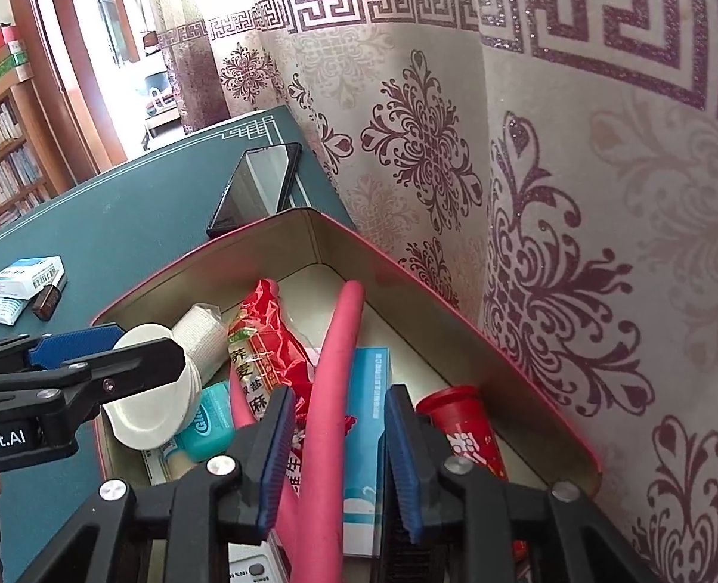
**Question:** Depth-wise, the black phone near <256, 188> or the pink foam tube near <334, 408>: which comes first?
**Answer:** The pink foam tube

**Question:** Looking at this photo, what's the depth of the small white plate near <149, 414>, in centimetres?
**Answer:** About 15.5 cm

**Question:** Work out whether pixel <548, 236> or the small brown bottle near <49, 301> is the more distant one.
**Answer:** The small brown bottle near <49, 301>

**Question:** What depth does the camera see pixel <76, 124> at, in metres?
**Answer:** About 1.281 m

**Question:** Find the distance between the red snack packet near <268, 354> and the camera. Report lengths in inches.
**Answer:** About 6.8 in

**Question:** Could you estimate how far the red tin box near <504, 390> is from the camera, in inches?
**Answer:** About 6.1 in

